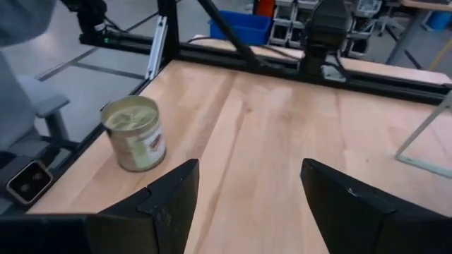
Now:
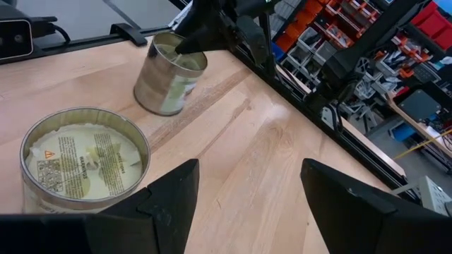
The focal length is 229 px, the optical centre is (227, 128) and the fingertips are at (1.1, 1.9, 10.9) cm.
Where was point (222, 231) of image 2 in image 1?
[268, 245]
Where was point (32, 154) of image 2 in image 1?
out of view
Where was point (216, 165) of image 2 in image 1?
[238, 186]
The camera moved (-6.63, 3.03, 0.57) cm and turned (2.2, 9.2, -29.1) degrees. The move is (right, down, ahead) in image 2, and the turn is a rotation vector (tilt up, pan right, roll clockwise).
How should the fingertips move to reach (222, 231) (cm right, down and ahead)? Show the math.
Same point in image 1: (268, 245)
Lens distortion: small
With the camera's turn undone = (268, 245) rotated by (-2.2, -9.2, 29.1) degrees = (167, 253)
Shift in x = 167 - 222 = -55 px
Pixels from centre = 167 - 227 = -60 px
Depth = (focal length * move right - pixels from centre * move ahead) / shift = (229 * (-6.63) - (-60) * 0.57) / (-55) = (-1518.27 - (-34.2)) / (-55) = -1484.07 / (-55) = 27.0 cm
Right of the camera = (x - centre x) * depth / focal length = (222 - 227) * 27.0 / 229 = -0.6 cm
Down from the camera = (y - centre y) * depth / focal length = (231 - 128) * 27.0 / 229 = 12.1 cm
From the fingertips = (right, down, depth) - fingertips = (-0.6, 12.1, 27.0) - (1.1, 1.9, 10.9) = (-1.7, 10.2, 16.1) cm
Between the fingers? no
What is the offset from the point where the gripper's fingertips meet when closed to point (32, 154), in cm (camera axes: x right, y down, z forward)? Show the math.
Same point in image 1: out of view, so can't triangulate
Depth by eye: about 14.9 cm
Right of the camera = (x - centre x) * depth / focal length = (32 - 227) * 14.9 / 229 = -12.7 cm
Down from the camera = (y - centre y) * depth / focal length = (154 - 128) * 14.9 / 229 = 1.7 cm
From the fingertips = (right, down, depth) - fingertips = (-12.7, 1.7, 14.9) - (1.1, 1.9, 10.9) = (-13.8, -0.2, 4.0) cm
Between the fingers? no
